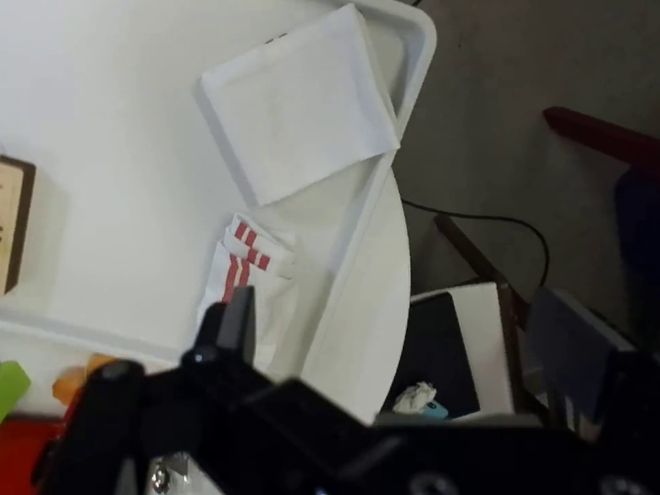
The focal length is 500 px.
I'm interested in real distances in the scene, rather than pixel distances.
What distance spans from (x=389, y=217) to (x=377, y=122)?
0.109 m

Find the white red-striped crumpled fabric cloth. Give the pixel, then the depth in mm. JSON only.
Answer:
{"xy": [273, 289], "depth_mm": 556}

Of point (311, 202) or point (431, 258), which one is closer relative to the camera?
point (311, 202)

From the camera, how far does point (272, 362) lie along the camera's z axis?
2.029 ft

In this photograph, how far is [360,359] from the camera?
632mm

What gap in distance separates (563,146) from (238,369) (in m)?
1.522

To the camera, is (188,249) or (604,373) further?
(188,249)

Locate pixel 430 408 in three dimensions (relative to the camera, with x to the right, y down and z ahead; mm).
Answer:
(209, 337, 1069)

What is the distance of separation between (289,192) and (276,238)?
0.054 metres

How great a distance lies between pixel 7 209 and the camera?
0.493m

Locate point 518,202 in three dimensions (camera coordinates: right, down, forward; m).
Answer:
(0.538, -0.129, 1.488)

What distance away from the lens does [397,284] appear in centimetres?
60.1

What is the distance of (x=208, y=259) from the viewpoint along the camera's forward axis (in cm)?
56.3

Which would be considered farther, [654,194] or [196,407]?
[654,194]

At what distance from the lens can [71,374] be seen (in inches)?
23.24

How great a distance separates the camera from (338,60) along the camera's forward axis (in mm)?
503

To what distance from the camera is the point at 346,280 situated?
58.8 centimetres

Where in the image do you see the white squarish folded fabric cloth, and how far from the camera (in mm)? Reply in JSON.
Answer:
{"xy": [301, 111], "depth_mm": 512}

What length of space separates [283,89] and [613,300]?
1.504 metres
